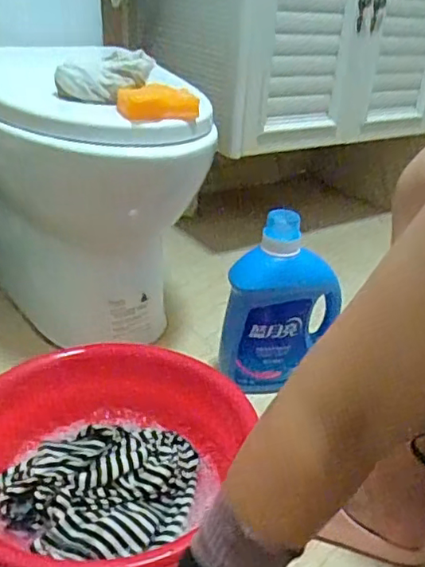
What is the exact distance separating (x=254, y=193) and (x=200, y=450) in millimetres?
680

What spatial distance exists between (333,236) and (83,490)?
100.0cm

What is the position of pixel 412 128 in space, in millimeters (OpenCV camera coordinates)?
(505, -385, 1457)

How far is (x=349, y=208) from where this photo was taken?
1524 mm

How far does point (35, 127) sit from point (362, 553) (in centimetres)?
68.0

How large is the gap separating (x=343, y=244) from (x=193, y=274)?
17.73 inches

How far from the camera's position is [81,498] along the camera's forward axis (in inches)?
26.79

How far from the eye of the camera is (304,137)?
1267mm

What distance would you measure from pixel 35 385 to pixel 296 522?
0.466 metres

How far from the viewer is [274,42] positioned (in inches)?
43.78

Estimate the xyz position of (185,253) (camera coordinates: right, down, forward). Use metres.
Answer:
(-0.063, -0.068, 1.386)

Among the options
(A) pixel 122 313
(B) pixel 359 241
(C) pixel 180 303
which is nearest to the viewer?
(A) pixel 122 313

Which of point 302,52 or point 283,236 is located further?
point 302,52

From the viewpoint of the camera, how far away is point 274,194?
4.454ft

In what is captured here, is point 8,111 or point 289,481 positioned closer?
point 289,481

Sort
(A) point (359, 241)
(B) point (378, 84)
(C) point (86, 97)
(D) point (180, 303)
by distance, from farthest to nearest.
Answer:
(A) point (359, 241)
(B) point (378, 84)
(D) point (180, 303)
(C) point (86, 97)

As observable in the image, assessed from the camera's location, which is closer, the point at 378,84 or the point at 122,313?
the point at 122,313

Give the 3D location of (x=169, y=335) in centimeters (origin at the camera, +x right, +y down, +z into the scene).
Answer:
(-7.7, 9.8, 104.3)

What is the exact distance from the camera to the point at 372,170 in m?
1.474

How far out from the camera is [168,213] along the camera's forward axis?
885mm

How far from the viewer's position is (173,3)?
45.75 inches

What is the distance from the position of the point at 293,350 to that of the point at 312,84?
59.2cm

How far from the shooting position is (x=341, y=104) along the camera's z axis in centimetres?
126.7
